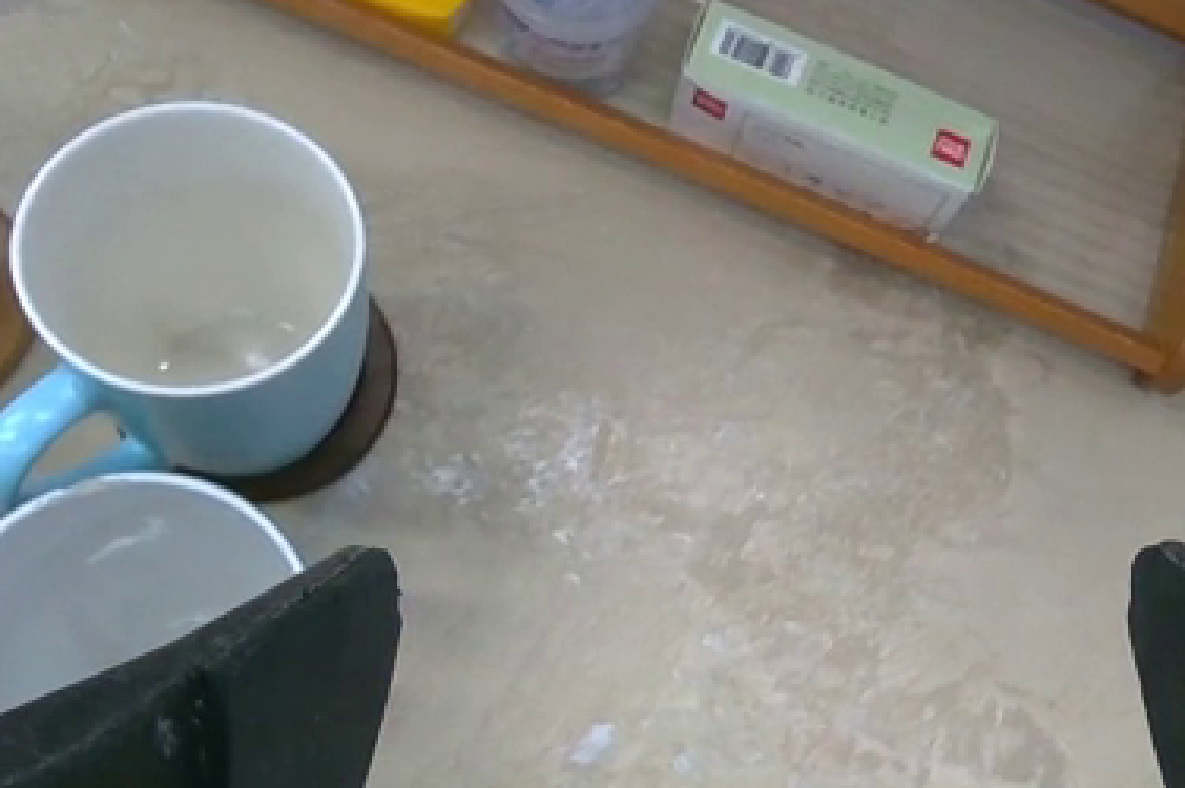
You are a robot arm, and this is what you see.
> With columns numbered from the right edge, is the column shift that would bring the small box at (783, 102) to the centre negative or positive?
Positive.
> In a top-bottom mirrored copy of this photo, which side shows the small box at (783, 102), right or left?
Right.
